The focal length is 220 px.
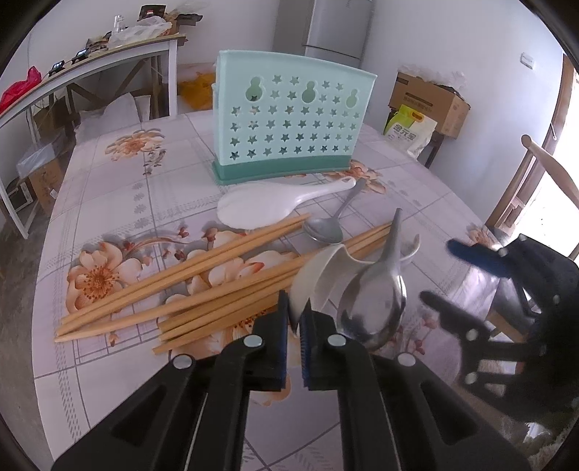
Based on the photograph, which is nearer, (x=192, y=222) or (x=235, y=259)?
(x=235, y=259)

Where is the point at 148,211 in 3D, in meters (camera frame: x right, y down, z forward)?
(-0.138, -0.025, 0.187)

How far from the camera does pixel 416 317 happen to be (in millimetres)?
146

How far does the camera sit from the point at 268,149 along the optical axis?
226 millimetres

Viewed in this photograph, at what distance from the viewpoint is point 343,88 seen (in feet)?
0.66

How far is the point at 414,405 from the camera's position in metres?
0.04

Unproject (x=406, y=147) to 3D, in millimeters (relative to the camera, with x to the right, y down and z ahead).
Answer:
(647, -490, 1054)

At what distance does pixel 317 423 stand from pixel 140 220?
213 millimetres

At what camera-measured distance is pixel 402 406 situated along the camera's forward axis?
45 mm

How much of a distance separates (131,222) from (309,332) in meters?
0.19

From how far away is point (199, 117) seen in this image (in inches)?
14.82

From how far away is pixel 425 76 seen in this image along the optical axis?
93.1 cm

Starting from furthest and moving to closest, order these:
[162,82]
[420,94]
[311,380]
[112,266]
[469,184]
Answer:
[162,82] > [469,184] > [420,94] > [112,266] > [311,380]

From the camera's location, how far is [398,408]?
0.05 m

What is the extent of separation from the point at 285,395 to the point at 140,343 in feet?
0.31

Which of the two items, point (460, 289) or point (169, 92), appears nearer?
point (460, 289)

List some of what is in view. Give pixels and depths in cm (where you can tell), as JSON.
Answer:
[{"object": "small metal spoon", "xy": [324, 230], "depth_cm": 20.1}, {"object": "chair", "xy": [545, 162]}, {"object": "teal star-holed holder", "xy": [290, 122], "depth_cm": 21.3}, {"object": "white rice paddle", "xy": [260, 206], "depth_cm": 20.6}, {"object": "white ceramic spoon", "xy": [322, 272]}, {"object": "flowered table", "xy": [118, 203], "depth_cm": 19.0}]

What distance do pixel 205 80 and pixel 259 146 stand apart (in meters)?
1.53
